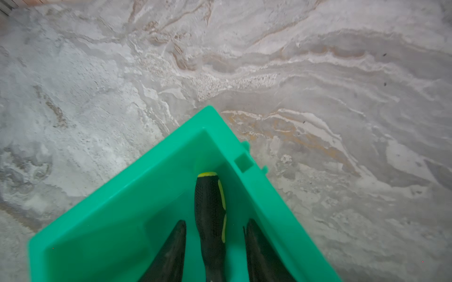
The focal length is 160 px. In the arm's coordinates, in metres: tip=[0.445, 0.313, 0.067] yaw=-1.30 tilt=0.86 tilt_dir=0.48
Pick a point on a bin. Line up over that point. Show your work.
Bin: at (122, 207)
Where the gripper would land: (221, 223)
Gap right in the picture ≈ -0.054 m
Gap up in the picture ≈ 0.012 m
Picture right, in the arm's axes = (cos(yaw), sin(yaw)) = (cos(-1.30), sin(-1.30)) = (0.267, -0.964)
Picture up, in the arm's axes = (-sin(yaw), cos(yaw)) = (0.964, 0.267)
Move = gap right × picture right + gap up × picture up = -0.054 × (0.267, -0.964) + 0.012 × (0.964, 0.267) = (-0.003, 0.055) m
New position = tip + move = (0.445, 0.313) + (-0.003, 0.055) = (0.442, 0.368) m
Distance to move = √((-0.003)² + 0.055²) = 0.055 m
Already lined up (within 0.02 m)? 0.055 ≥ 0.02, so no
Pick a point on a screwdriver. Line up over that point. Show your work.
Screwdriver: at (209, 207)
Where the gripper would land: (221, 223)
Gap right in the picture ≈ -0.007 m
Gap up in the picture ≈ 0.010 m
Picture right, in the arm's axes = (cos(yaw), sin(yaw)) = (cos(-1.30), sin(-1.30)) = (0.267, -0.964)
Picture up, in the arm's axes = (-sin(yaw), cos(yaw)) = (0.964, 0.267)
Move = gap right × picture right + gap up × picture up = -0.007 × (0.267, -0.964) + 0.010 × (0.964, 0.267) = (0.008, 0.009) m
New position = tip + move = (0.445, 0.313) + (0.008, 0.009) = (0.453, 0.322) m
Distance to move = √(0.008² + 0.009²) = 0.012 m
Already lined up (within 0.02 m)? 0.012 < 0.02, so yes
